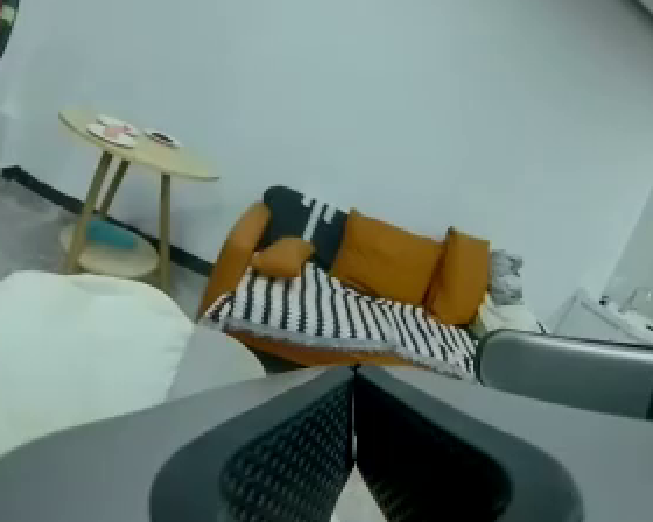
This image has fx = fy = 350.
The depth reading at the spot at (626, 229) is 1.99 m.
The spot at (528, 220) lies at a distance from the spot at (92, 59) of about 2.65 m.
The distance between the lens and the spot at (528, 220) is 1.92 m.
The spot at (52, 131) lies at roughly 1.64 m from the camera.
